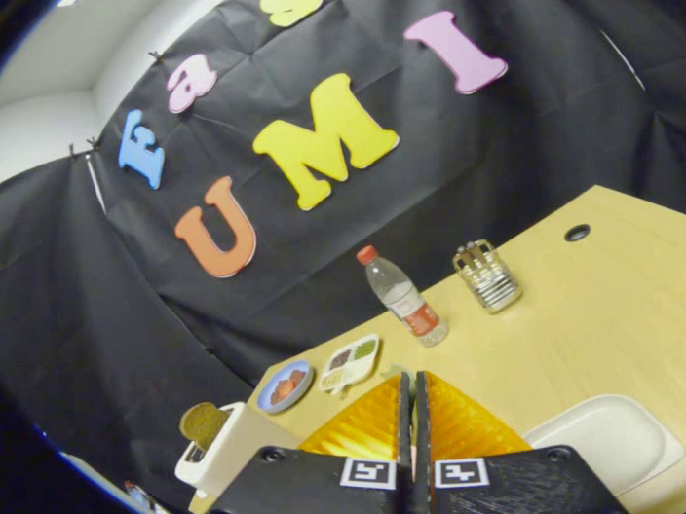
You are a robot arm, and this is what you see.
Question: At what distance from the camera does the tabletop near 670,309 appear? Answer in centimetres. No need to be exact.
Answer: About 21 centimetres from the camera.

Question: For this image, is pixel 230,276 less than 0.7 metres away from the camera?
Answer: no

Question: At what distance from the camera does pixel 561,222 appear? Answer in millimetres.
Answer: About 591 millimetres from the camera.

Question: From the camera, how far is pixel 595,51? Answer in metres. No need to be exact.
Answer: It's 0.45 metres away.

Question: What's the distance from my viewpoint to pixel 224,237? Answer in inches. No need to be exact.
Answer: Its depth is about 40 inches.

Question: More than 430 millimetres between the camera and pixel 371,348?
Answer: yes

